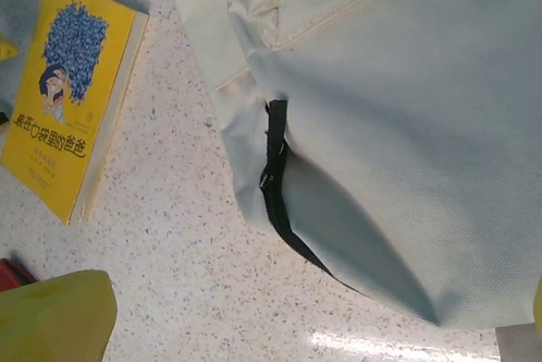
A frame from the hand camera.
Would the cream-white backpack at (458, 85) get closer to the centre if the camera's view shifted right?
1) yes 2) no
1) yes
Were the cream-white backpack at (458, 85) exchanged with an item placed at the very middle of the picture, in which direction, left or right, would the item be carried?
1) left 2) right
2) right
